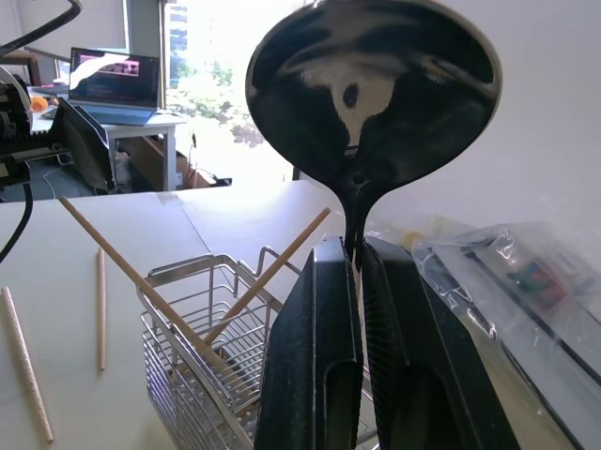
Depth reading at pixel (97, 163)? No need to be exact. Reply in plain English. Measured from the camera, pixel (97, 163) is 18 cm away.
pixel (285, 104) vs pixel (442, 291), which is further away
Reply in plain English. Of the two, pixel (285, 104) and pixel (442, 291), the farther is pixel (442, 291).
Figure out the depth difference between pixel (163, 437) and the closer pixel (420, 142)
No need to be exact. Reply in plain English. Taking pixel (420, 142) as the reference, pixel (163, 437) is farther away by 22 cm.
Who's closer to the camera, pixel (19, 291) or pixel (65, 380)? Reply in plain English. In the depth comparison of pixel (19, 291) and pixel (65, 380), the closer one is pixel (65, 380).
